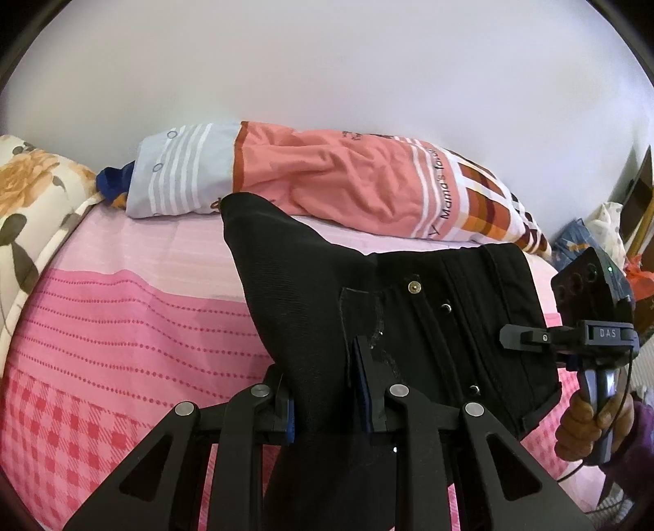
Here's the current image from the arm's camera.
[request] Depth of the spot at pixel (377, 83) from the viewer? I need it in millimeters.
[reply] 327
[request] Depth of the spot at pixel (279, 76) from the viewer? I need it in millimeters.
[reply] 295
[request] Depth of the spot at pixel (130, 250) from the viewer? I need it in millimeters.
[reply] 216
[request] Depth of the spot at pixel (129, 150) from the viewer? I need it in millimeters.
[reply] 303
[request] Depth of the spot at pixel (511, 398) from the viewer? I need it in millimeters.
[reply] 131
